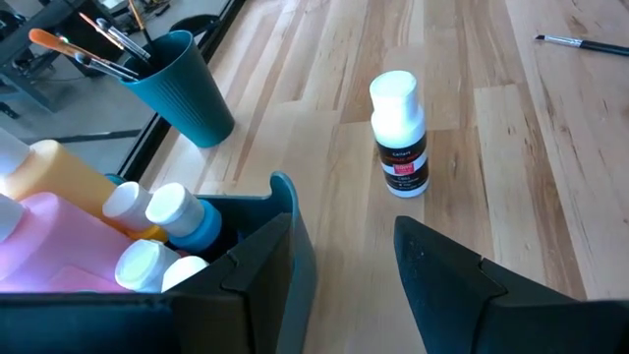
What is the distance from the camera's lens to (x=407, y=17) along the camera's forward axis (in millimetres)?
398

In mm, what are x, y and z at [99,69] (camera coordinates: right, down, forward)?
(-192, -98, 280)

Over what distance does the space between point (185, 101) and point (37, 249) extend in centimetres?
20.2

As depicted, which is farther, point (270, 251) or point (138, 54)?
point (138, 54)

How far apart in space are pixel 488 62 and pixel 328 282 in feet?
0.85

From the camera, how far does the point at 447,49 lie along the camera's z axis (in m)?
0.34

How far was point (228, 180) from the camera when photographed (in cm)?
32.9

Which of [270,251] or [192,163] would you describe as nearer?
[270,251]

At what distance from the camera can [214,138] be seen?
1.182 feet

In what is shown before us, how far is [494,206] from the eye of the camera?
22.6cm

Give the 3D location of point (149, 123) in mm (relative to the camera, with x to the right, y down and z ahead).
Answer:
(-214, -72, 407)

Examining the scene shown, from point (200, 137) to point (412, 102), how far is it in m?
0.25

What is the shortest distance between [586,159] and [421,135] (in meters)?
0.13

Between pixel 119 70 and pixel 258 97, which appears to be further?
pixel 258 97

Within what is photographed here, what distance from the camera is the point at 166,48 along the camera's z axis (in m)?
0.33

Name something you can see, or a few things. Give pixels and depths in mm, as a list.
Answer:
- black label (400,154): 209 mm
- teal cup (187,88): 305 mm

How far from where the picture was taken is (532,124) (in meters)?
0.26

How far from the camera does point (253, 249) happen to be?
77 millimetres
